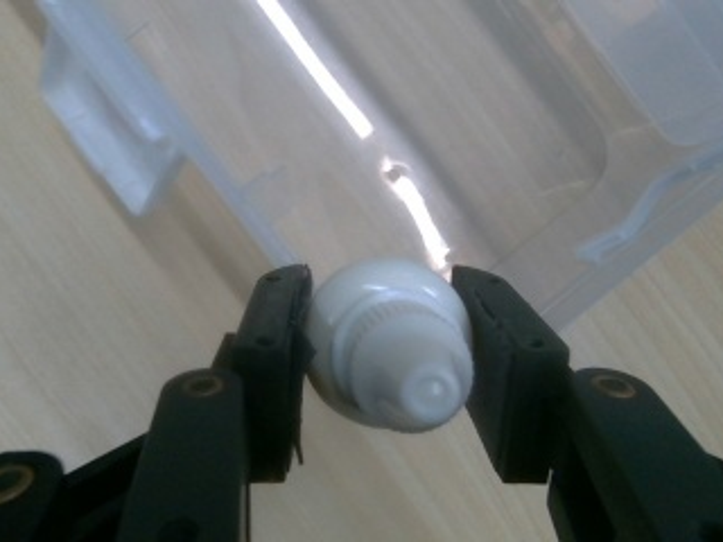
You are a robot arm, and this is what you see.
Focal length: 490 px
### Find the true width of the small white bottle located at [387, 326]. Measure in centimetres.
2.6

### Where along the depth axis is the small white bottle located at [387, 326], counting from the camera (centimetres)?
7.7

